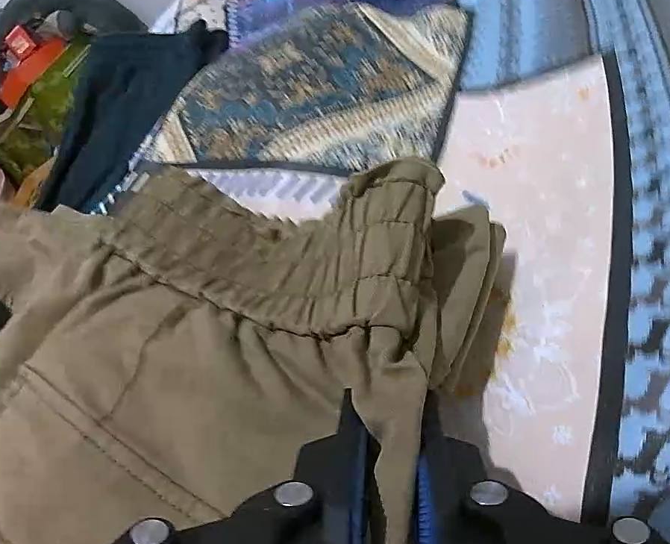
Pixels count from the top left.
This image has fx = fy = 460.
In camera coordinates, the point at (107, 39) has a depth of 44 centimeters.
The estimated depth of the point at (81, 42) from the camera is 135 centimeters.
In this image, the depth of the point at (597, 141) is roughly 16 centimeters.
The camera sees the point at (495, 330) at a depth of 15 centimeters.
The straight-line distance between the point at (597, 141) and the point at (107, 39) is 51 centimeters.
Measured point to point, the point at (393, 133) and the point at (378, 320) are 15 centimeters apart.
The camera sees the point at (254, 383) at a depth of 15 centimeters.
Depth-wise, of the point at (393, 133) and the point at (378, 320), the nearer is the point at (378, 320).
